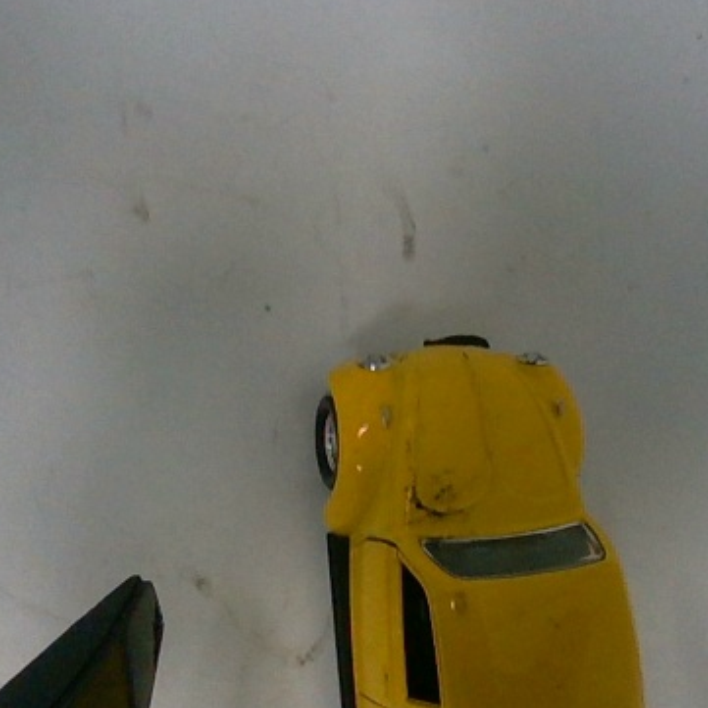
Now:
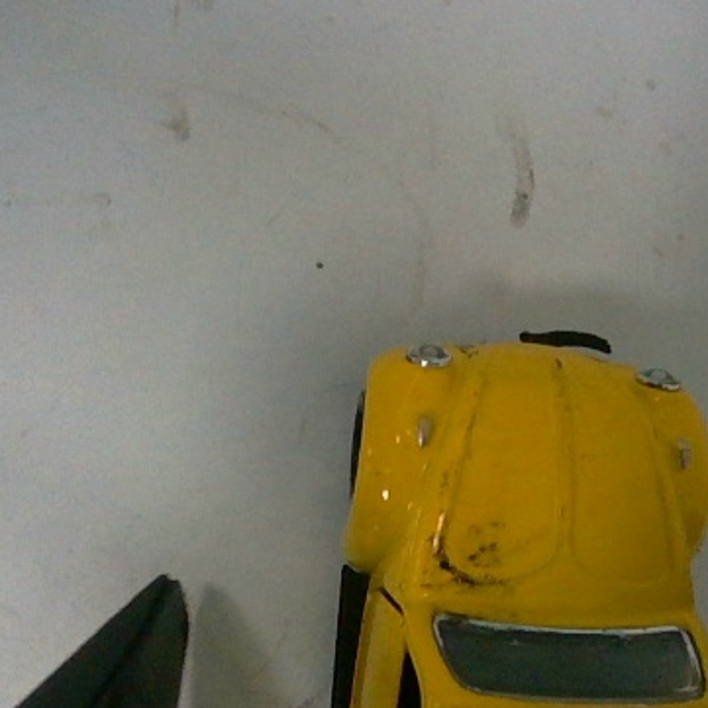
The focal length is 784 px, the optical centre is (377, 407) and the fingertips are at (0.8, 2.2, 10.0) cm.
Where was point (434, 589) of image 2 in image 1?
[414, 524]
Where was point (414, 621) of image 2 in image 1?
[407, 547]
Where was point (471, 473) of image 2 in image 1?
[425, 439]
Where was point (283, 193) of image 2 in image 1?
[231, 255]
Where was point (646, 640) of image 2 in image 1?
[560, 533]
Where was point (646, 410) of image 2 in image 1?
[529, 381]
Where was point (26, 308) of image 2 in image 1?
[36, 369]
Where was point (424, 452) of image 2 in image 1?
[387, 430]
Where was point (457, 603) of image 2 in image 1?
[433, 530]
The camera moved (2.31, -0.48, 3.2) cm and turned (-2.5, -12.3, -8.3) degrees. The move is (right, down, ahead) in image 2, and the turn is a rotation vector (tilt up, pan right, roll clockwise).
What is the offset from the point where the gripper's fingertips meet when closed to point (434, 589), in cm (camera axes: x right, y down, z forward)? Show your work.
Same point in image 1: (414, 524)
Lens distortion: small
Corrected for the turn = (414, 524) rotated by (2.5, 12.3, 8.3) degrees = (570, 509)
Parallax in x = 570 - 434 = 136 px
Pixels from centre = 570 - 377 = 193 px
Depth = (focal length · move right - pixels from centre · move ahead) / parallax = (784 · 2.31 - 193 · 3.2) / 136 = (1811.04 - 617.6) / 136 = 1193.44 / 136 = 8.8 cm
Right of the camera = (x - centre x) · depth / focal length = (434 - 377) · 8.8 / 784 = 0.6 cm
Down from the camera = (y - centre y) · depth / focal length = (589 - 407) · 8.8 / 784 = 2.0 cm
Offset = (right, down, depth) - fingertips = (0.6, 2.0, 8.8) - (0.8, 2.2, 10.0) = (-0.2, -0.2, -1.2) cm
Would the fingertips close on that exact spot? yes
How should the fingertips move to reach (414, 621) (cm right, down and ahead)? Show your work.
Same point in image 1: (407, 547)
Lens distortion: small
Corrected for the turn = (407, 547) rotated by (2.5, 12.3, 8.3) degrees = (559, 531)
Parallax in x = 559 - 414 = 145 px
Pixels from centre = 559 - 377 = 182 px
Depth = (focal length · move right - pixels from centre · move ahead) / parallax = (784 · 2.31 - 182 · 3.2) / 145 = (1811.04 - 582.4) / 145 = 1228.64 / 145 = 8.5 cm
Right of the camera = (x - centre x) · depth / focal length = (414 - 377) · 8.5 / 784 = 0.4 cm
Down from the camera = (y - centre y) · depth / focal length = (621 - 407) · 8.5 / 784 = 2.3 cm
Offset = (right, down, depth) - fingertips = (0.4, 2.3, 8.5) - (0.8, 2.2, 10.0) = (-0.4, 0.1, -1.5) cm
Would the fingertips close on that exact spot? yes
